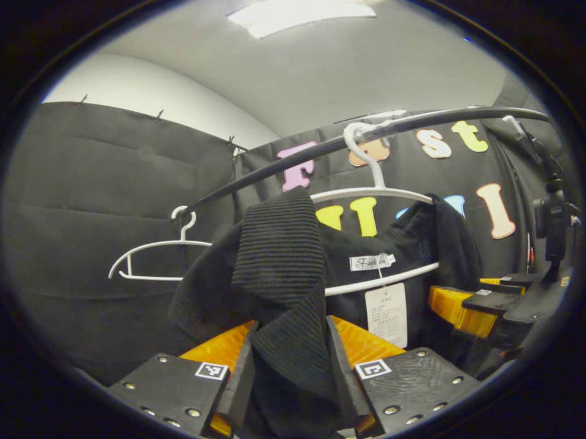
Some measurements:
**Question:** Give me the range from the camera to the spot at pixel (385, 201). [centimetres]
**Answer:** Roughly 98.3 centimeters.

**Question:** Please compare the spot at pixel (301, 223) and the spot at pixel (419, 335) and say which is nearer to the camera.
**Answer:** It's the spot at pixel (301, 223).

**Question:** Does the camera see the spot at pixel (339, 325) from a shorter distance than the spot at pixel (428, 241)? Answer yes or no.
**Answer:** Yes.

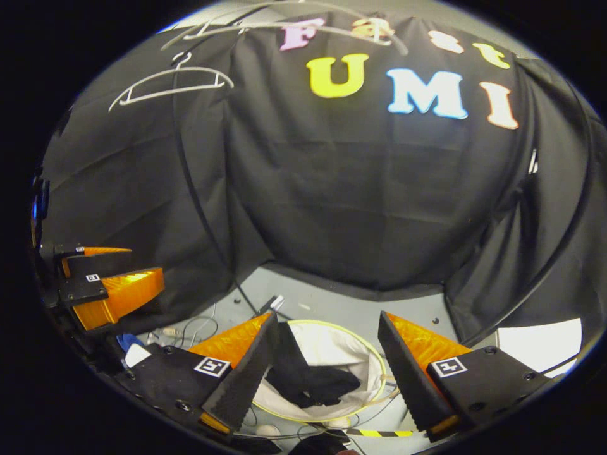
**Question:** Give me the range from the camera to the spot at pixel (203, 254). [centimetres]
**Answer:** Roughly 100.6 centimeters.

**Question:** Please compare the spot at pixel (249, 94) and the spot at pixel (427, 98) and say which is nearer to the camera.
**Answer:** It's the spot at pixel (427, 98).

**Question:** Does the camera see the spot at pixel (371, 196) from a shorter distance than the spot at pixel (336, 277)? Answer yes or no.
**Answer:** Yes.

